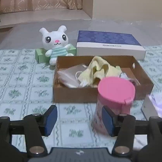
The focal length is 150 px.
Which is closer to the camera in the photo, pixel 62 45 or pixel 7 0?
pixel 62 45

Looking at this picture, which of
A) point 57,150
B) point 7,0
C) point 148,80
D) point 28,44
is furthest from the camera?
point 7,0

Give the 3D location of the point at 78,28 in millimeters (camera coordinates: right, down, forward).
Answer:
(-23, -410, 1089)

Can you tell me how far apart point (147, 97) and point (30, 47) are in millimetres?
683

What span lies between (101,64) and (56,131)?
27.2 centimetres

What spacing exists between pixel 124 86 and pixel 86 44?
426 mm

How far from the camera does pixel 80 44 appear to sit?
0.72m

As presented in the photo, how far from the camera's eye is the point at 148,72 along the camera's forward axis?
0.62 m

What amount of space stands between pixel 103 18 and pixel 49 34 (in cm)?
100.4

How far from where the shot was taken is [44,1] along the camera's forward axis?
6.136ft

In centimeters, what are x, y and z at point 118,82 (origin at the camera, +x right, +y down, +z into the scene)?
(9.4, 0.4, 35.6)

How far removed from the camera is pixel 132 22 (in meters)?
1.35

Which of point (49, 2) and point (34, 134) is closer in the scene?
point (34, 134)

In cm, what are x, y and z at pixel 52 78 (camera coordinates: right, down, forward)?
(-11.4, -1.0, 57.7)

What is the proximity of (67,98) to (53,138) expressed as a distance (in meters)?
0.14

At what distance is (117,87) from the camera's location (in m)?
0.34

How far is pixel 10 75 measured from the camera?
1.875 ft

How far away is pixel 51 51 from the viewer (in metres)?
0.62

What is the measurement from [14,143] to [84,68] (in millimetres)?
392

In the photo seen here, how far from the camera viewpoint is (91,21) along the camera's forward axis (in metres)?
1.28

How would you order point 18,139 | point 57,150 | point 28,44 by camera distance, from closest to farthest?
point 57,150, point 18,139, point 28,44

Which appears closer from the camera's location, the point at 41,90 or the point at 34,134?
the point at 34,134

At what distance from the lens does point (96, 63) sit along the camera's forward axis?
0.52 metres
